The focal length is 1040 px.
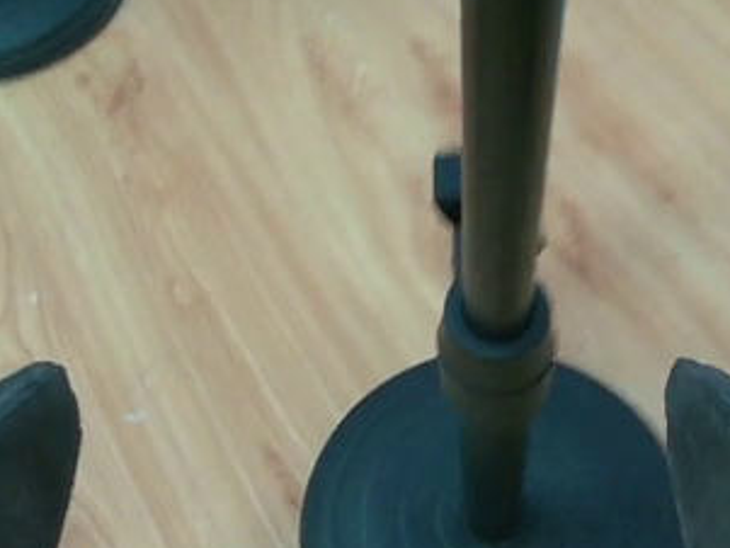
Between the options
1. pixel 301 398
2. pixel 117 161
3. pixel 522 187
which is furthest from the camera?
pixel 117 161

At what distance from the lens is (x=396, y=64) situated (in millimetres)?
413

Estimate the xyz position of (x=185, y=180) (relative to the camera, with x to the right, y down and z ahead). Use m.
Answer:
(-0.068, -0.035, 0.396)

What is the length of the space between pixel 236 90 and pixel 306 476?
0.541 ft

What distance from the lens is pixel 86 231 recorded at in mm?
390

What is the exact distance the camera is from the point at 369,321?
14.03 inches

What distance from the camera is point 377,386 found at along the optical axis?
1.088 feet

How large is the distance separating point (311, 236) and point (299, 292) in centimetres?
2.3

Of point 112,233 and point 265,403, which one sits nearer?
point 265,403

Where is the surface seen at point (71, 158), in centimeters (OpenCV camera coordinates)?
(-11.5, -4.5, 40.8)

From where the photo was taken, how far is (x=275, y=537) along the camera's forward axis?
322mm

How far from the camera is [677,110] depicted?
1.265ft

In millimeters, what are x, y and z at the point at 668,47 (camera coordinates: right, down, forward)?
(118, -88, 401)

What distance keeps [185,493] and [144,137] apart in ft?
0.49

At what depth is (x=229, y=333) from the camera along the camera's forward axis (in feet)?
1.18

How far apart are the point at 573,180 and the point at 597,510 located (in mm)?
129

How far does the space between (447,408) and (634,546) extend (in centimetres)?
6.7

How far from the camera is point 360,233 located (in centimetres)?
37.5

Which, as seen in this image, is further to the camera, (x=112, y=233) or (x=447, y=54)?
(x=447, y=54)

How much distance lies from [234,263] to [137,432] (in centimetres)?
7.0

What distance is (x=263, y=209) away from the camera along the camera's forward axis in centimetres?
38.5

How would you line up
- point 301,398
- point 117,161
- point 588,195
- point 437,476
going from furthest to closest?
point 117,161, point 588,195, point 301,398, point 437,476

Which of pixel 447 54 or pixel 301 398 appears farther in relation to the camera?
pixel 447 54
